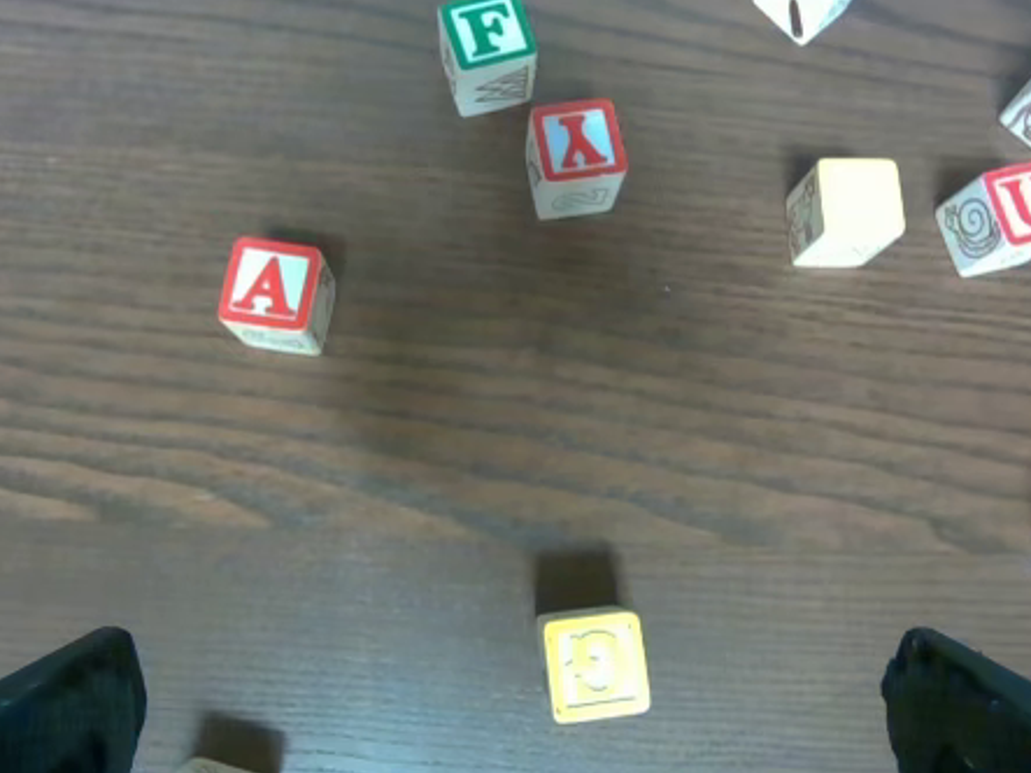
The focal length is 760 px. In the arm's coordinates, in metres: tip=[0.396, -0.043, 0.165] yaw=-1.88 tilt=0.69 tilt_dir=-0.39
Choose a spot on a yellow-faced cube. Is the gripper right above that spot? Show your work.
Yellow-faced cube: pixel (587, 639)
Where the gripper would land: (471, 617)
Error right in the picture ≈ 0.035 m
Error up in the picture ≈ -0.006 m
Picture right, in the arm's axes = (cos(yaw), sin(yaw)) = (cos(-1.88), sin(-1.88)) = (-0.304, -0.953)
Picture up, in the arm's axes = (-sin(yaw), cos(yaw)) = (0.953, -0.304)
Move = error right · picture right + error up · picture up = 0.035 · (-0.304, -0.953) + (-0.006) · (0.953, -0.304) = (-0.016, -0.032) m
Goal = tip + move = (0.396, -0.043) + (-0.016, -0.032) = (0.380, -0.075) m
Distance to move = √((-0.016)² + (-0.032)²) = 0.036 m
Lined up (within 0.02 m)? 0.036 ≥ 0.02, so no
